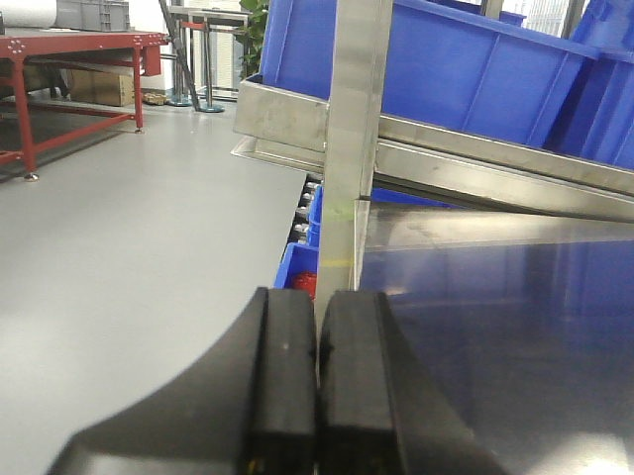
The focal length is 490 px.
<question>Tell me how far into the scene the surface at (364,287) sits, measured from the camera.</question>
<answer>16.9 inches.</answer>
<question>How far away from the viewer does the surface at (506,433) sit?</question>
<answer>10.8 inches.</answer>
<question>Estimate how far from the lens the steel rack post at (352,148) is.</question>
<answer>24.2 inches.</answer>
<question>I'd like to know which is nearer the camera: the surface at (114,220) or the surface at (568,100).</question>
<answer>The surface at (568,100).</answer>
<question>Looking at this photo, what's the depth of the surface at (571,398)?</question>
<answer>12.1 inches.</answer>
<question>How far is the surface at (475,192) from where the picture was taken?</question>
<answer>25.3 inches.</answer>
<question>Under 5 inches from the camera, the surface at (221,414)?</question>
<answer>Yes.</answer>
